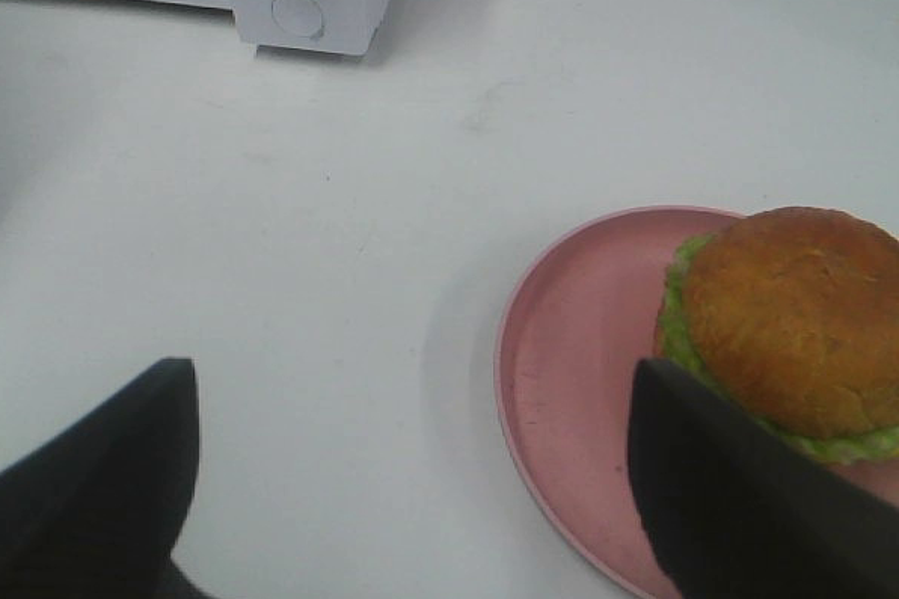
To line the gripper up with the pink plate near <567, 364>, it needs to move 7.9 centimetres right.
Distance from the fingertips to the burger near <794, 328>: 19.0 centimetres.
